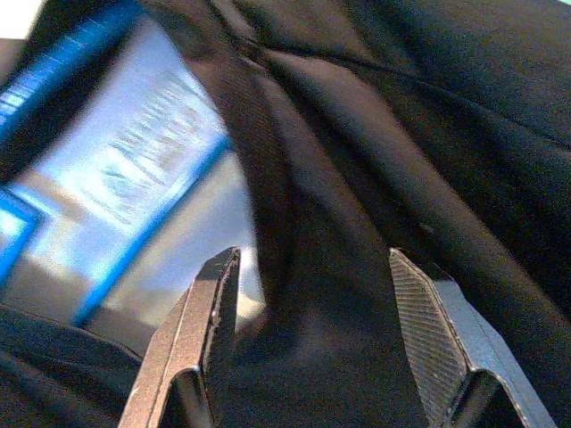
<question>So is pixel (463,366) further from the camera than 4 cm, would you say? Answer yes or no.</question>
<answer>Yes.</answer>
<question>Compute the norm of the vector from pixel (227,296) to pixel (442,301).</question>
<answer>5.0 cm.</answer>
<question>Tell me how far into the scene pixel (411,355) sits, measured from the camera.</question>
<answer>9.4 cm.</answer>
